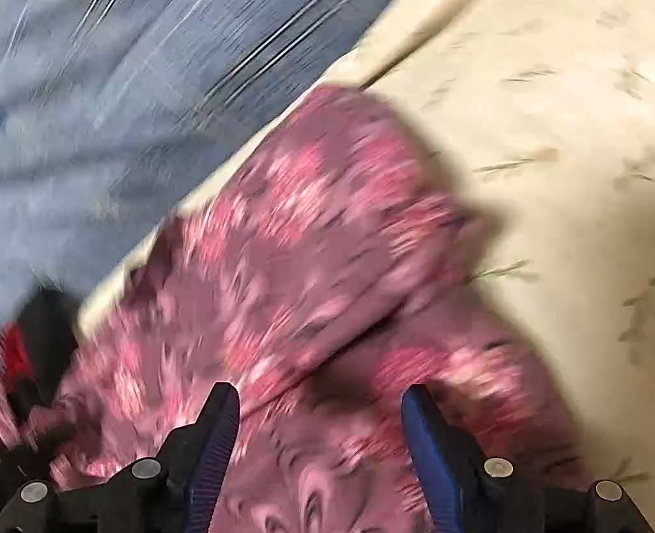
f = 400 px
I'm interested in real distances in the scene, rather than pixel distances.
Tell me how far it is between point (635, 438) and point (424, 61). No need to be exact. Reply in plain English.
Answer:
Estimated: 24 cm.
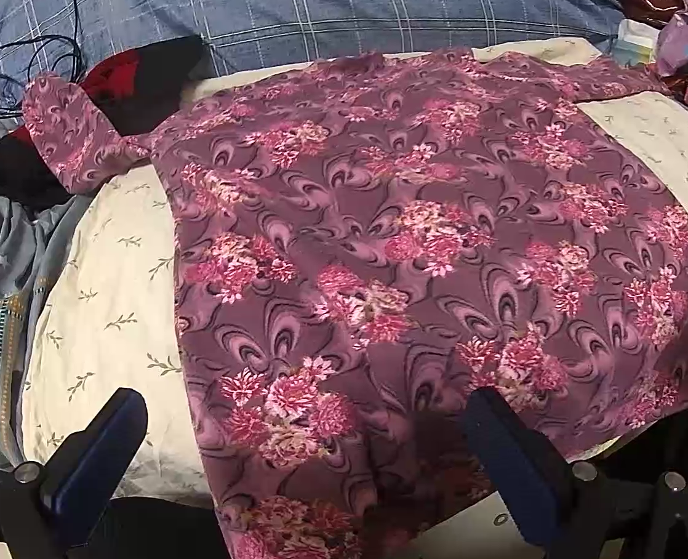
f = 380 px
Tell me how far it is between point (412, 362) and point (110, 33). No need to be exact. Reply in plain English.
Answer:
Estimated: 62 cm.
